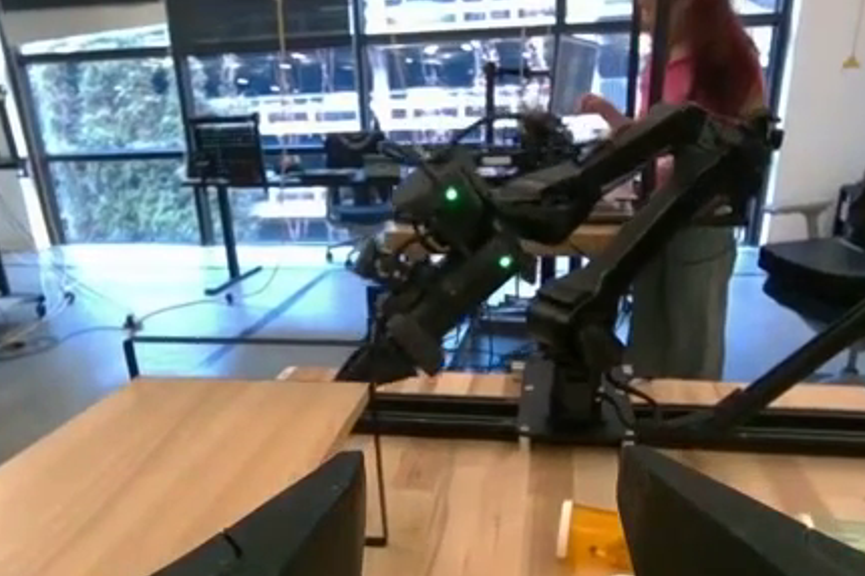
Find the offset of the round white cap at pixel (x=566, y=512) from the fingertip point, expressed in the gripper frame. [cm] Right 9.6 centimeters / down 23.3 centimeters / forward 35.3 centimeters
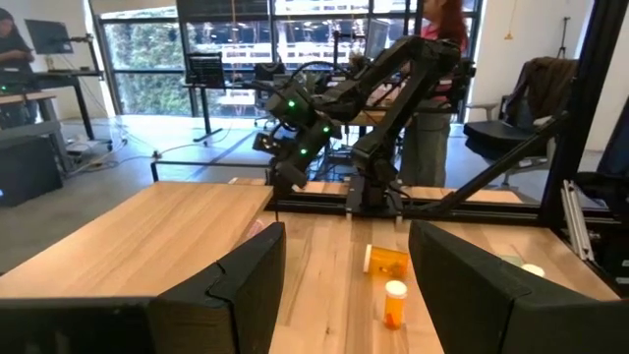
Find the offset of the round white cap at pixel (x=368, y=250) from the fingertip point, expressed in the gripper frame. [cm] Right 7.1 centimeters / down 23.1 centimeters / forward 35.5 centimeters
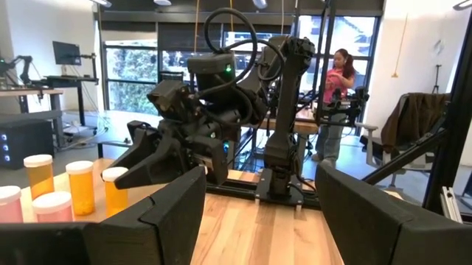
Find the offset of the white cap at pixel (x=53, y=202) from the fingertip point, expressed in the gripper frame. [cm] Left 16.7 centimeters / down 6.6 centimeters / forward 7.1 centimeters
